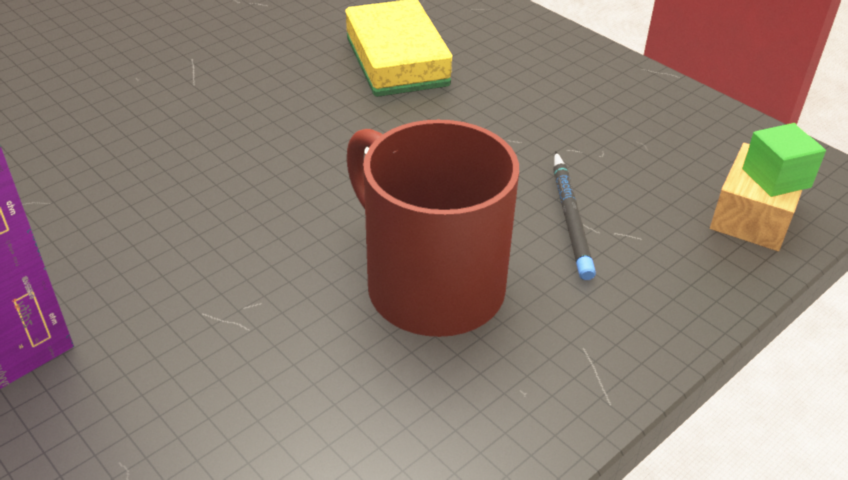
Length of the straight line joining the mug at x=431, y=247 and the pen at x=573, y=220? Answer in a sentence. -> The mug at x=431, y=247 and the pen at x=573, y=220 are 13.0 cm apart.
Is the separation between the point at x=511, y=49 and the camera under 30 cm? Answer yes or no. -> No.
How far does the mug at x=431, y=247 lie from the point of view of this shot? Answer in a sentence. -> Measured from the camera, the mug at x=431, y=247 is 42.1 cm away.
How far is the block at x=752, y=209 from me, looking through this camera? Answer in a sentence. -> Relative to the camera, the block at x=752, y=209 sits at a depth of 50.8 cm.
does the pen at x=573, y=220 exceed 100 cm in distance from the camera
Answer yes or no. -> No.
Which one is more in the foreground, the point at x=752, y=277 or the point at x=396, y=398? Answer in a sentence. -> When the point at x=752, y=277 and the point at x=396, y=398 are compared by distance to the camera, the closer is the point at x=396, y=398.
For this image, determine the depth of the point at x=130, y=427. Answer in a sentence. -> The point at x=130, y=427 lies at roughly 41.7 cm from the camera.
